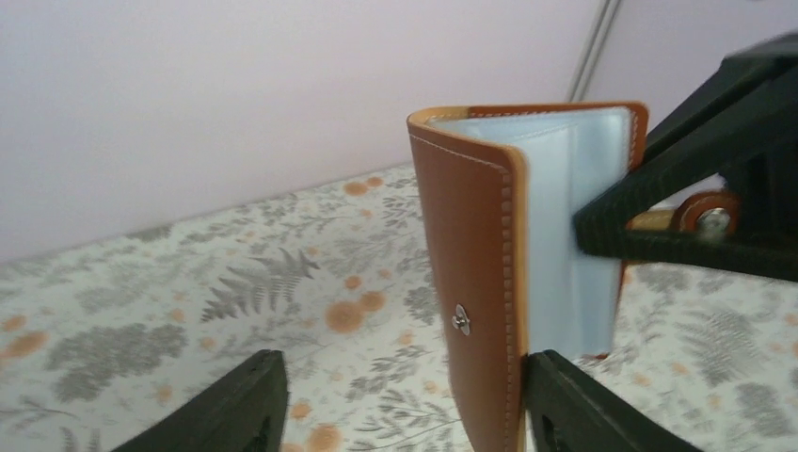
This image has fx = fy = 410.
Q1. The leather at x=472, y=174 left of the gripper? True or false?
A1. False

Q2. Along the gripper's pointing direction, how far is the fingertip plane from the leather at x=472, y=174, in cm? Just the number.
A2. 1.7

